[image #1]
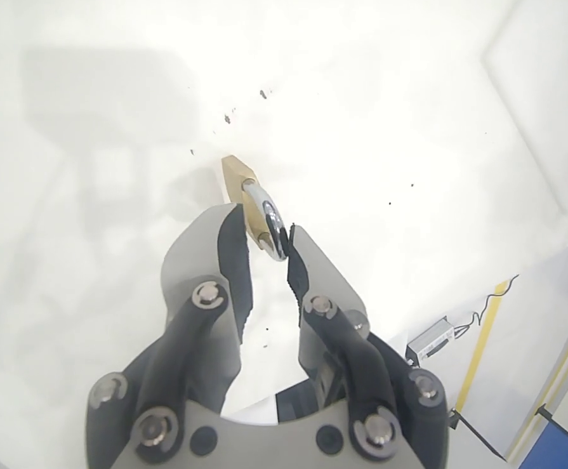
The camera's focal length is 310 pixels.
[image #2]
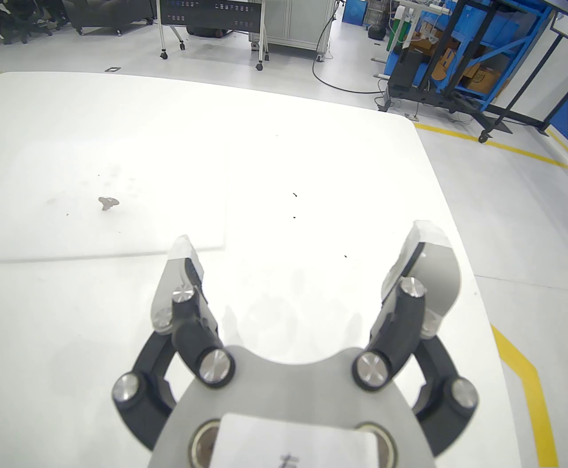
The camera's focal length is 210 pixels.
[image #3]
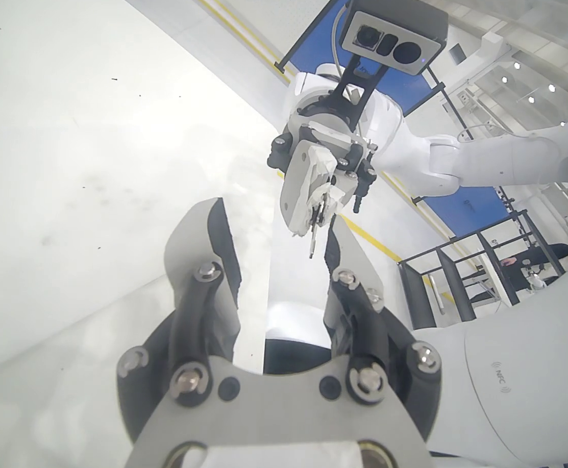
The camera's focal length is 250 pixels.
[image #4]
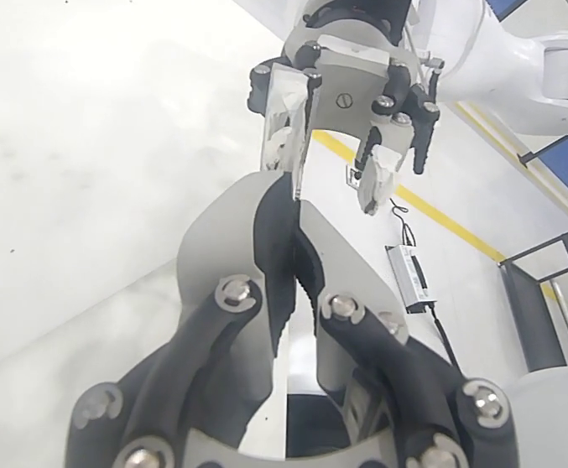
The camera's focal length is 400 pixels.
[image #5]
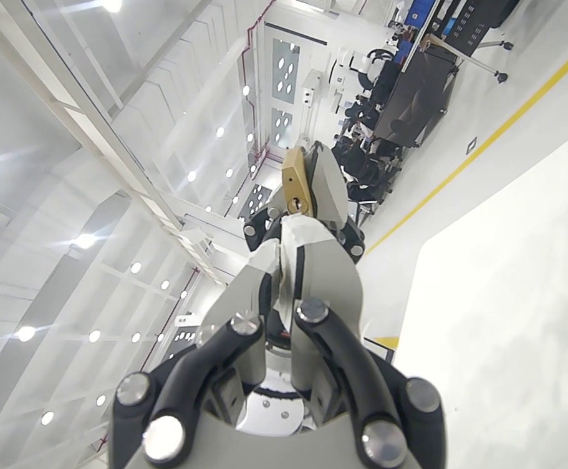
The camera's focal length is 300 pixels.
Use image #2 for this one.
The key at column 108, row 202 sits twenty-five centimetres from the camera.
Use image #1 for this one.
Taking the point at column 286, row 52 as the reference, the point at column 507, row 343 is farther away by one hundred ninety-seven centimetres.
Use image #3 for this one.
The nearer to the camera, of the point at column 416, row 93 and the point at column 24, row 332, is the point at column 24, row 332.
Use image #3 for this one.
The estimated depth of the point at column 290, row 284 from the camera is one hundred thirty-four centimetres.
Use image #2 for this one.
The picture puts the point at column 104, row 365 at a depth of sixteen centimetres.
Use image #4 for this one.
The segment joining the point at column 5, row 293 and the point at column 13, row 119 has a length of thirteen centimetres.
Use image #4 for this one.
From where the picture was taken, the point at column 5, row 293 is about twenty-three centimetres away.
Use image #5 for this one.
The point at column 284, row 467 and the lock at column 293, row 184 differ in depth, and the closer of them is the point at column 284, row 467.
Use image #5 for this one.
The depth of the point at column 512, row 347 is thirty-four centimetres.
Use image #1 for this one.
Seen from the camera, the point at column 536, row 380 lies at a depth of two hundred eighty-seven centimetres.
